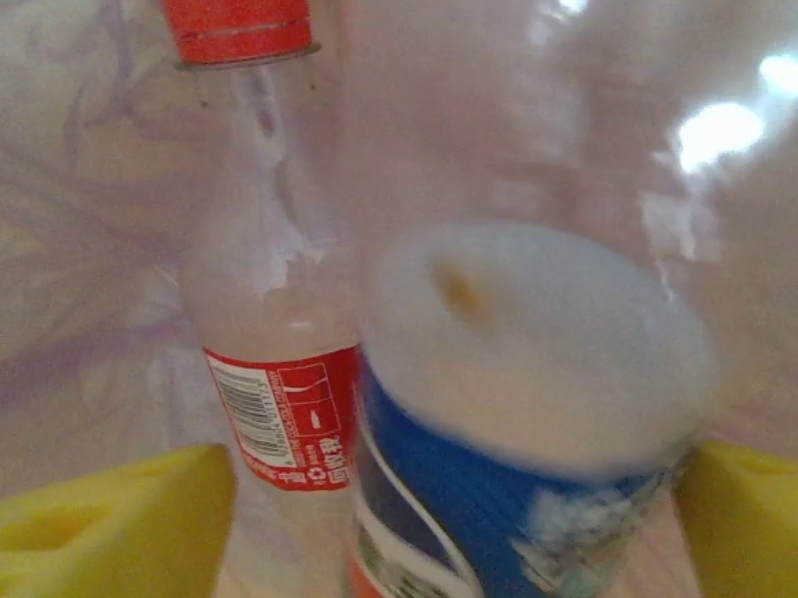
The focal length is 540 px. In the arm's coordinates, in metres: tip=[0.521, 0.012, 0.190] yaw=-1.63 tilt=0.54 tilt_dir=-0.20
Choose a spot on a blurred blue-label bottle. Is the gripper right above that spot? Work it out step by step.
Blurred blue-label bottle: pixel (526, 408)
Going straight down, the gripper lands at: (451, 472)
Offset right in the image ≈ 0.010 m
Offset up in the image ≈ 0.013 m
Image right, in the arm's axes = (cos(yaw), sin(yaw)) = (cos(-1.63), sin(-1.63)) = (-0.059, -0.998)
Image up, in the arm's axes = (-sin(yaw), cos(yaw)) = (0.998, -0.059)
Move = offset right · image right + offset up · image up = 0.010 · (-0.059, -0.998) + 0.013 · (0.998, -0.059) = (0.012, -0.011) m
Target = tip + move = (0.521, 0.012) + (0.012, -0.011) = (0.533, 0.001) m
Length of the move = √(0.012² + (-0.011)²) = 0.016 m
Lined up (within 0.02 m)? 0.016 < 0.02, so yes
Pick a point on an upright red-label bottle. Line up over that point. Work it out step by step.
Upright red-label bottle: pixel (267, 313)
Going straight down, the gripper lands at: (451, 472)
Offset right in the image ≈ -0.041 m
Offset up in the image ≈ 0.028 m
Image right, in the arm's axes = (cos(yaw), sin(yaw)) = (cos(-1.63), sin(-1.63)) = (-0.059, -0.998)
Image up, in the arm's axes = (-sin(yaw), cos(yaw)) = (0.998, -0.059)
Move = offset right · image right + offset up · image up = -0.041 · (-0.059, -0.998) + 0.028 · (0.998, -0.059) = (0.030, 0.039) m
Target = tip + move = (0.521, 0.012) + (0.030, 0.039) = (0.551, 0.051) m
Length of the move = √(0.030² + 0.039²) = 0.049 m
Lined up before the move (within 0.02 m)? 0.049 ≥ 0.02, so no
